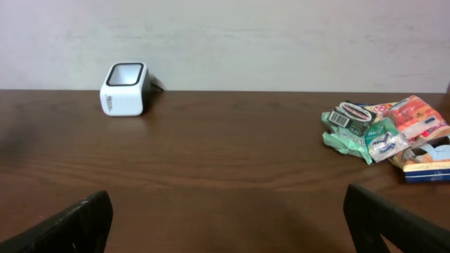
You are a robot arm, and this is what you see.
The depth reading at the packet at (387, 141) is 0.354 m.
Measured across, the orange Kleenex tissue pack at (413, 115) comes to 0.060 m.
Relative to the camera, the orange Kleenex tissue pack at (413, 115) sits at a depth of 0.363 m.
